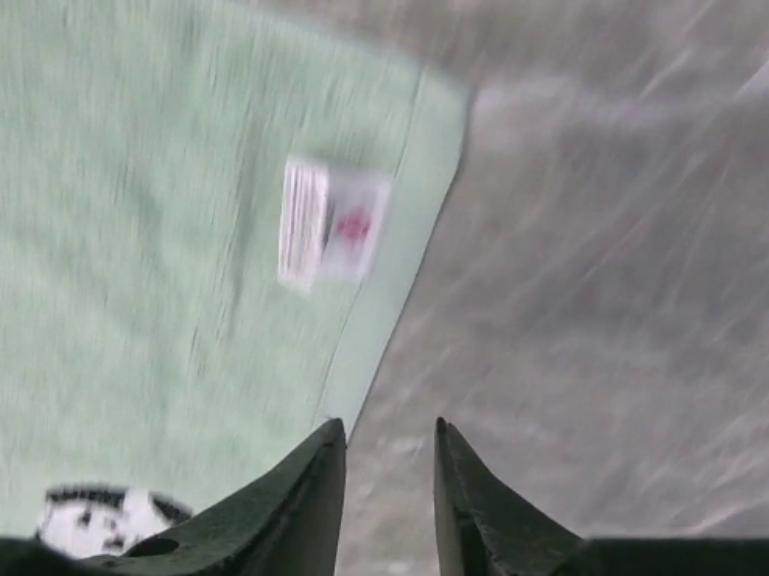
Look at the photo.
| the small white label at 332,204 horizontal side vs hand | left |
| Euclidean distance to the green towel at 101,329 from fingertips (cm) | 10.2 |
